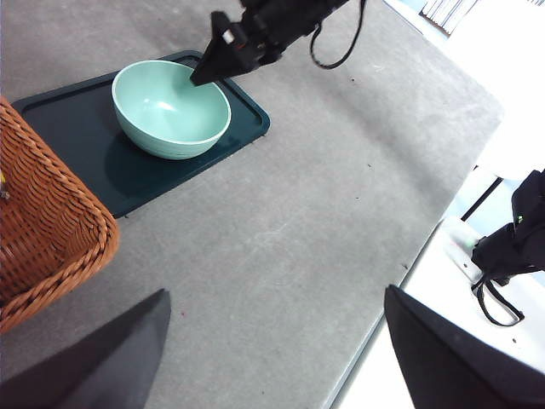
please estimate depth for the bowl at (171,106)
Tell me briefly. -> The depth of the bowl at (171,106) is 18.5in.
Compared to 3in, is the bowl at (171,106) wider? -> yes
